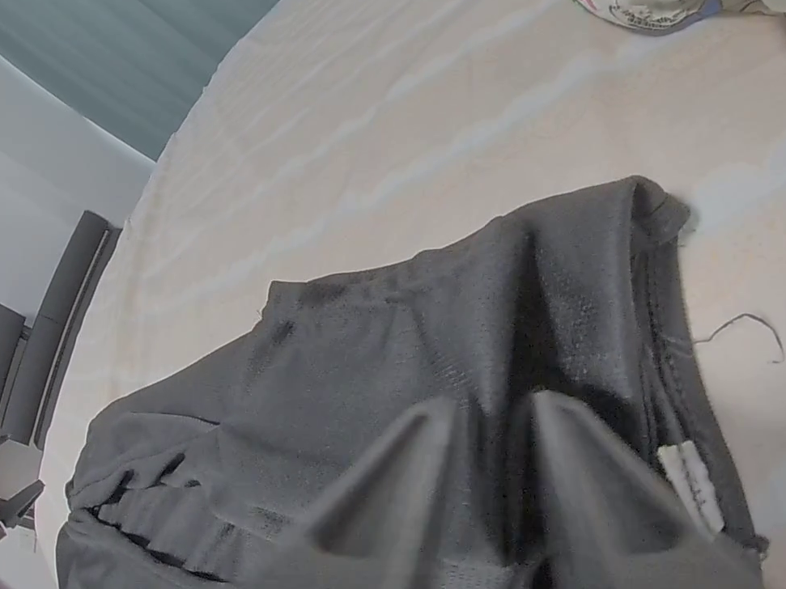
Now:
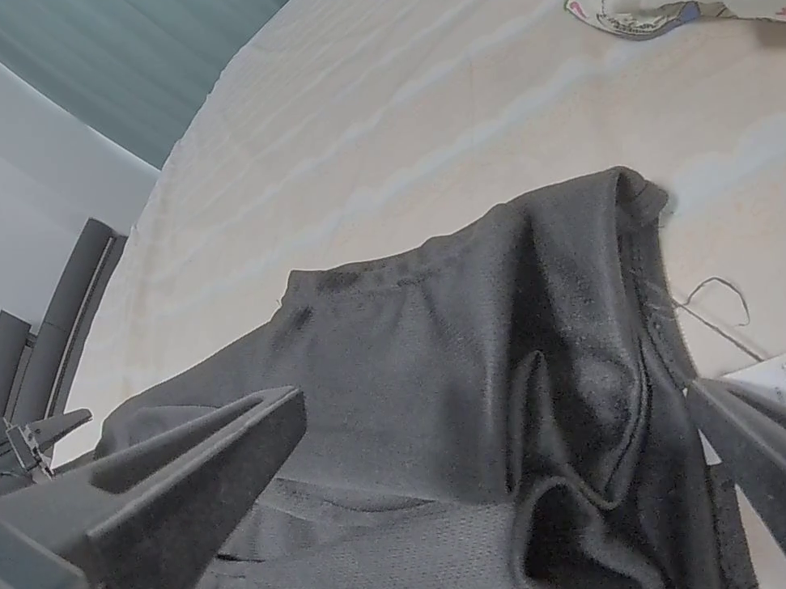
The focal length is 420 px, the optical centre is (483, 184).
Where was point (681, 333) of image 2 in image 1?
[700, 372]
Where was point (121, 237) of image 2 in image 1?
[116, 230]
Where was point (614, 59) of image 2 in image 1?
[628, 56]
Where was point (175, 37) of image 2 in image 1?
[173, 29]
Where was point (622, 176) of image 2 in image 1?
[639, 187]
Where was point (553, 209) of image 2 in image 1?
[559, 222]
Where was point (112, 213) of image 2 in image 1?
[106, 207]
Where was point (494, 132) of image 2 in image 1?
[494, 133]
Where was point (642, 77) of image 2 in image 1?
[659, 75]
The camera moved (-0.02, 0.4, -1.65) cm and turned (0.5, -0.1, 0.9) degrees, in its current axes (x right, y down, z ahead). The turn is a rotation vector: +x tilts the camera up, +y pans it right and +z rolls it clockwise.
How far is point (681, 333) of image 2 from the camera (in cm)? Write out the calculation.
Same point in image 1: (700, 372)
Lens distortion: too large to triangulate
Depth by eye ≈ 10.7 cm
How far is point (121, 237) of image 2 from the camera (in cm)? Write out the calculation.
Same point in image 1: (116, 230)
Lens distortion: too large to triangulate
Depth by eye ≈ 181.4 cm
